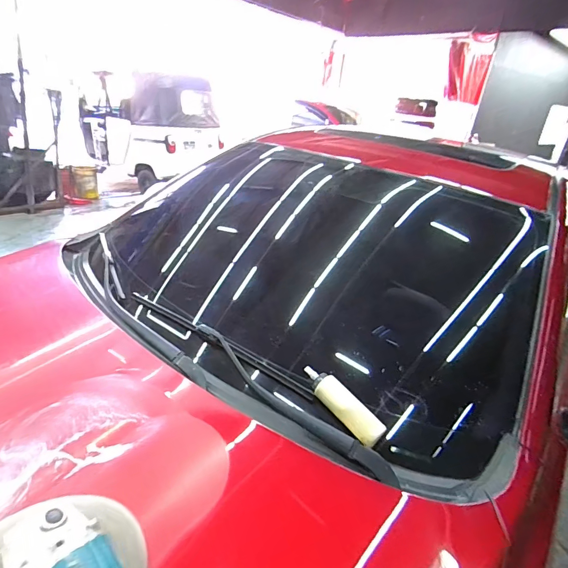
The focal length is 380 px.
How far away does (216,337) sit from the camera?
91.7cm

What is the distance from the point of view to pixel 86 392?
2.479 feet

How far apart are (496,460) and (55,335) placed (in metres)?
1.001

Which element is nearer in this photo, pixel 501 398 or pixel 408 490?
pixel 408 490

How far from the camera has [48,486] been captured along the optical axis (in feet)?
1.960

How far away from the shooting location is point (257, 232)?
2.834m

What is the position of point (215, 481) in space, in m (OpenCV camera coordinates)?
(-0.116, 0.337, 0.651)

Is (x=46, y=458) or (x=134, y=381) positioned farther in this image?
(x=134, y=381)

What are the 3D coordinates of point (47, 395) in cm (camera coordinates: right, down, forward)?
(-45.9, 21.6, 74.2)

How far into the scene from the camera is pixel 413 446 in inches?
30.32

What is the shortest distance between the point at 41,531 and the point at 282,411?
1.533 feet

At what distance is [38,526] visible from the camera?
44.6 centimetres

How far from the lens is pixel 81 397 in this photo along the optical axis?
747 mm

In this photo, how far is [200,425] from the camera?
0.706 metres

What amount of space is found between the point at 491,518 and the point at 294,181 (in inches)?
99.16

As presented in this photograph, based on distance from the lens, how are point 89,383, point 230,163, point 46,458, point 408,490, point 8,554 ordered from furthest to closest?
point 230,163, point 89,383, point 408,490, point 46,458, point 8,554

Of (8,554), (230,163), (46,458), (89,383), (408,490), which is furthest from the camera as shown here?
(230,163)

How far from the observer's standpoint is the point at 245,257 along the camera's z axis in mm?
2837

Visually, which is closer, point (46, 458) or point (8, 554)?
point (8, 554)

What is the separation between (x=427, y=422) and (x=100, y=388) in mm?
678

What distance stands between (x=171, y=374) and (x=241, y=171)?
2.287 m

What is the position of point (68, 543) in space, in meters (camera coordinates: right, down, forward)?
(-0.230, 0.277, 0.408)

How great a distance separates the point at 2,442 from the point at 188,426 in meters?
0.309
